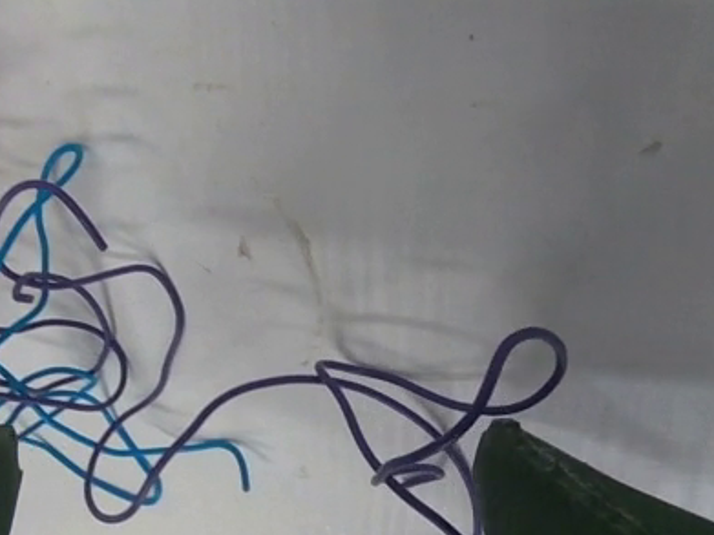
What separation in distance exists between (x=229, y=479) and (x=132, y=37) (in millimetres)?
119

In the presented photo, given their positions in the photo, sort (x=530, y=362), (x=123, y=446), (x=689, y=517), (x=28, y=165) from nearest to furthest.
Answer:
(x=689, y=517) < (x=530, y=362) < (x=28, y=165) < (x=123, y=446)

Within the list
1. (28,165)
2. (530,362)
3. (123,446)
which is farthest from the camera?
(123,446)

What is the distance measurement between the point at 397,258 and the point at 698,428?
2.52 inches

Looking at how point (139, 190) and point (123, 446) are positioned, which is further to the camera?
point (123, 446)

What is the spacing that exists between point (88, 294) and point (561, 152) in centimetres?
13.1

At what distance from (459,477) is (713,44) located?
0.327 feet

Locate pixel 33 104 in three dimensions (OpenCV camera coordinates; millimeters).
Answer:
(-82, -41, 192)

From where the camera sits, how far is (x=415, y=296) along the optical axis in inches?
6.52

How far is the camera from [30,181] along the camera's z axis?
0.204m

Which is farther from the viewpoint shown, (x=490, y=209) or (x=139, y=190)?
(x=139, y=190)

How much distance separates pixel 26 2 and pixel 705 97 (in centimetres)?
14.4

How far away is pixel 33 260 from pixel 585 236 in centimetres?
14.9

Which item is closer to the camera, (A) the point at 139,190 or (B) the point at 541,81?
(B) the point at 541,81

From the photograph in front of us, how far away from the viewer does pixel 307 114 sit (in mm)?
160

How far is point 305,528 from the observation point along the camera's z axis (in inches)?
8.22

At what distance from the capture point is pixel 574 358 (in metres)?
0.156

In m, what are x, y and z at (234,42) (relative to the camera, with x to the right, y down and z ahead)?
(-0.026, -0.045, 0.161)

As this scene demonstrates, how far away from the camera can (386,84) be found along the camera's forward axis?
5.95 inches

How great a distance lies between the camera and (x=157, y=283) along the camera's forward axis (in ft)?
0.648

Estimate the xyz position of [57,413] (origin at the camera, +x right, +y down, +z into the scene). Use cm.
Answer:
(-9.6, 4.6, 23.8)

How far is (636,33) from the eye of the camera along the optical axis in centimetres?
13.0

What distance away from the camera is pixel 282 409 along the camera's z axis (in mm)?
195
